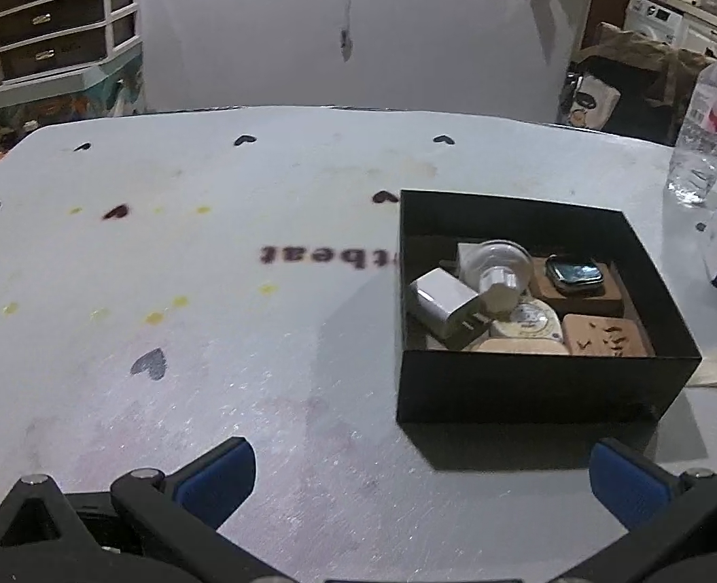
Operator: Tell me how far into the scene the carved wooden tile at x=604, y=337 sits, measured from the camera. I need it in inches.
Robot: Approximately 13.6 inches
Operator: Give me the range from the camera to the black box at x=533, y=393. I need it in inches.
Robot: Approximately 11.6 inches
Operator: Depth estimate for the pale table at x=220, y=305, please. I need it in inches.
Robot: Approximately 15.7 inches
